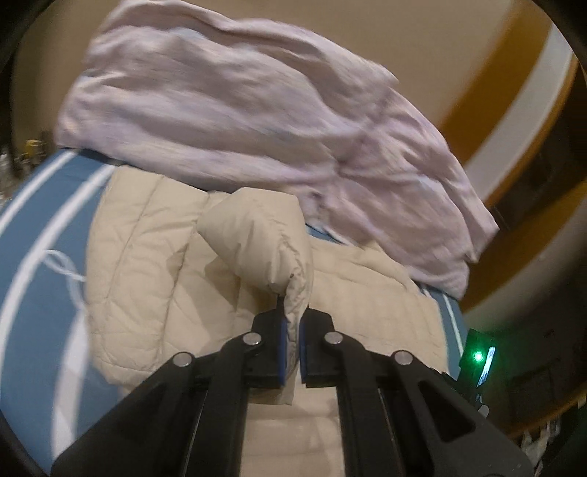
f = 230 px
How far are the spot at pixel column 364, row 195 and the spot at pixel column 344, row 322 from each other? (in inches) That's roughly 9.8 inches.
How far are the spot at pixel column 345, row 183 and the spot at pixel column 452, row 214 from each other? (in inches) That's roughly 10.2 inches.
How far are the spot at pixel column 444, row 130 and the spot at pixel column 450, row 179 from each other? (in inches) That's roughly 5.7 inches.
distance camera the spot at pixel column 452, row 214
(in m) Close to 0.409 meters.
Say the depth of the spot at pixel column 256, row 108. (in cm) Depth: 31.0 centimeters.
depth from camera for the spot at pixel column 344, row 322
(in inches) It's roughly 11.9 inches from the lens.
